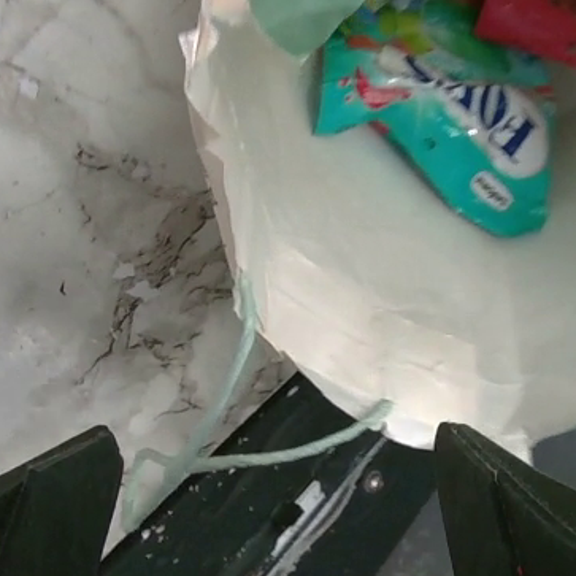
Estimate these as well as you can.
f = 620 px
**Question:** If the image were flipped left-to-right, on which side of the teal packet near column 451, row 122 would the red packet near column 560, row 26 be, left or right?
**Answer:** left

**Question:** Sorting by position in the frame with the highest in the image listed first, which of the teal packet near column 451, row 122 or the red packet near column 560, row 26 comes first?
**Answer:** the red packet

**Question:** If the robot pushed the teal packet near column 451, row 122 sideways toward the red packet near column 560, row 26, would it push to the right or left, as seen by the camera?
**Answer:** right

